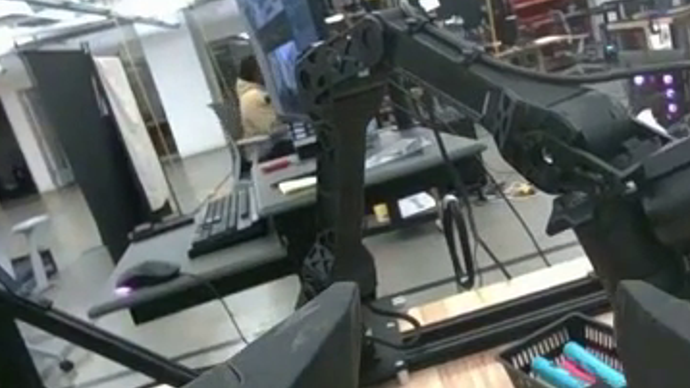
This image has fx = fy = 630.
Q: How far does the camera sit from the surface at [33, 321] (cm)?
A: around 71.5 centimetres
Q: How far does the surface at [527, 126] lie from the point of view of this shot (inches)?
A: around 15.8 inches
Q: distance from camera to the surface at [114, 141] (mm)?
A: around 4115 millimetres
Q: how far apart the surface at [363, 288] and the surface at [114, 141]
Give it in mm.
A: around 3714 millimetres
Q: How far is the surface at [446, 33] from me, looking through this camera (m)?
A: around 0.476 metres
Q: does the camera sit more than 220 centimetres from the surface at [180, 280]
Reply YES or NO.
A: NO
